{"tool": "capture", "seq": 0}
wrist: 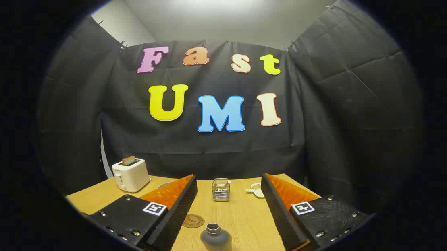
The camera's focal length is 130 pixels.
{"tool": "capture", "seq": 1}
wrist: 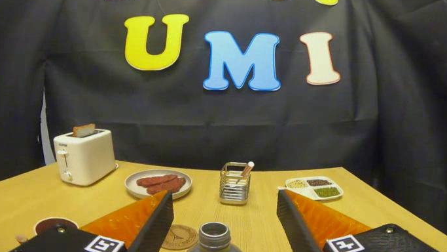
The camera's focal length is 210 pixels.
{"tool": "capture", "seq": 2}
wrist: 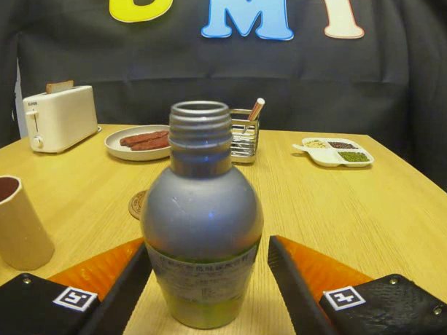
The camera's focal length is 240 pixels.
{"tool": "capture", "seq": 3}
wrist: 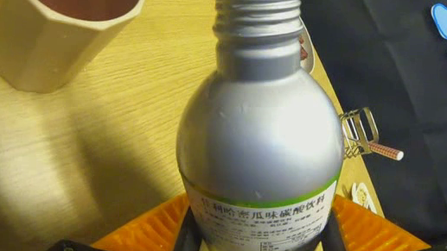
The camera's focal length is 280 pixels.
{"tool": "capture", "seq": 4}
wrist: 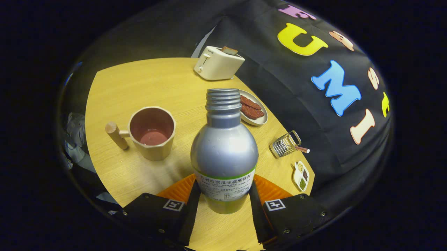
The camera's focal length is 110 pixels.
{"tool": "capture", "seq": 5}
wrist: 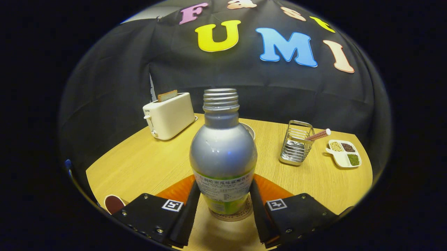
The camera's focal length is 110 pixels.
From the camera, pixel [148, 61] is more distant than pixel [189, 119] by fifteen centimetres.
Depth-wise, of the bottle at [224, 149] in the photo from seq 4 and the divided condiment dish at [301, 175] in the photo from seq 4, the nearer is the bottle.
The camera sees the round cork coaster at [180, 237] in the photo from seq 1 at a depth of thirty-five centimetres.
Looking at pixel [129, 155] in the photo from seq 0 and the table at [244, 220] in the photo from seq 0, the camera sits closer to the table at [244, 220] in the photo from seq 0.
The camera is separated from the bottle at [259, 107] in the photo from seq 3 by eight centimetres.
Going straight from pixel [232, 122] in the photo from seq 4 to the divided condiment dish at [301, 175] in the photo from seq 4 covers fifty-three centimetres.
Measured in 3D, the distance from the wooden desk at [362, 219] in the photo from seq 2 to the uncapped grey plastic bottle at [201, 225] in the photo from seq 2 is twenty-seven centimetres.
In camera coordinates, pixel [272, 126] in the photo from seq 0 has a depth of eighty-nine centimetres.
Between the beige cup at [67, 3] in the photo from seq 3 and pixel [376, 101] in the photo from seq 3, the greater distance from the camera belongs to pixel [376, 101] in the photo from seq 3.
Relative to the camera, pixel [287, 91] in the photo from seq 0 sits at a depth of ninety-two centimetres.
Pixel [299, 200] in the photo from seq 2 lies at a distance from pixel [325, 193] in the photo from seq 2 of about five centimetres.
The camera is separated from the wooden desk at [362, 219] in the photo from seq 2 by twenty-eight centimetres.
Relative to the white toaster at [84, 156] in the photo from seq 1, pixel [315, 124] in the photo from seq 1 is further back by twenty-nine centimetres.
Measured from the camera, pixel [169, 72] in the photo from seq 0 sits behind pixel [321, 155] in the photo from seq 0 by twenty-five centimetres.
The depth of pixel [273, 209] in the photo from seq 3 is nine centimetres.
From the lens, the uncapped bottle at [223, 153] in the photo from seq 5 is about eight centimetres away.
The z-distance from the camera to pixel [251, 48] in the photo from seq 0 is ninety-seven centimetres.
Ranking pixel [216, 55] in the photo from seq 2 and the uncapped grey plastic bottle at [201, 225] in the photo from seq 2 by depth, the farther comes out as pixel [216, 55] in the photo from seq 2.
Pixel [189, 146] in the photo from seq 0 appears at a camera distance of eighty-seven centimetres.
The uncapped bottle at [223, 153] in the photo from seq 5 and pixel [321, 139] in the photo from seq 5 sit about forty-four centimetres from each other.
